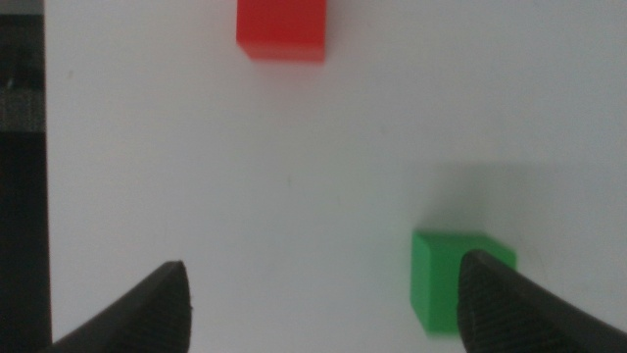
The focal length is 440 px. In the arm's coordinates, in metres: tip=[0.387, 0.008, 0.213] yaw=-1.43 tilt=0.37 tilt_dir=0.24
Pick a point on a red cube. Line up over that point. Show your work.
Red cube: at (279, 24)
Spot straight below the gripper: (333, 213)
Gap right in the image ≈ -0.024 m
Gap up in the image ≈ 0.114 m
Image right, in the arm's axes = (cos(yaw), sin(yaw)) = (cos(-1.43), sin(-1.43)) = (0.140, -0.990)
Image up, in the arm's axes = (-sin(yaw), cos(yaw)) = (0.990, 0.140)
Move = gap right · image right + gap up · image up = -0.024 · (0.140, -0.990) + 0.114 · (0.990, 0.140) = (0.110, 0.040) m
Target = tip + move = (0.387, 0.008) + (0.110, 0.040) = (0.497, 0.048) m
Length of the move = √(0.110² + 0.040²) = 0.117 m
Lined up already (within 0.02 m)? 0.117 ≥ 0.02, so no
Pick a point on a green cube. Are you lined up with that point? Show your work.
Green cube: at (441, 248)
Spot straight below the gripper: (333, 213)
Gap right in the image ≈ 0.063 m
Gap up in the image ≈ -0.019 m
Image right, in the arm's axes = (cos(yaw), sin(yaw)) = (cos(-1.43), sin(-1.43)) = (0.140, -0.990)
Image up, in the arm's axes = (-sin(yaw), cos(yaw)) = (0.990, 0.140)
Move = gap right · image right + gap up · image up = 0.063 · (0.140, -0.990) + (-0.019) · (0.990, 0.140) = (-0.010, -0.065) m
Target = tip + move = (0.387, 0.008) + (-0.010, -0.065) = (0.377, -0.057) m
Length of the move = √((-0.010)² + (-0.065)²) = 0.066 m
Lined up (within 0.02 m)? 0.066 ≥ 0.02, so no
